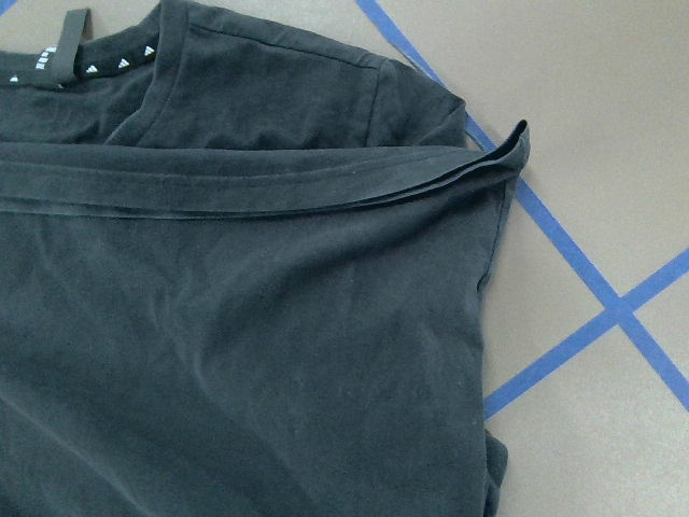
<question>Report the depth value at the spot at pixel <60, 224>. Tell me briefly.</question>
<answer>Roughly 31.5cm from the viewpoint.</answer>
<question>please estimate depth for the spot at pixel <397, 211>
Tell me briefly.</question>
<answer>28.3cm, roughly.</answer>
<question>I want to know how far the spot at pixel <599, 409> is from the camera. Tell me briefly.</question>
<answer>It's about 27.3cm away.</answer>
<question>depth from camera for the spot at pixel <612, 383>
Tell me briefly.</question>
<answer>Roughly 27.3cm from the viewpoint.</answer>
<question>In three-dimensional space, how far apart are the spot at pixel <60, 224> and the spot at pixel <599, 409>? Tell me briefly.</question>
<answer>Somewhere around 33.9cm.</answer>
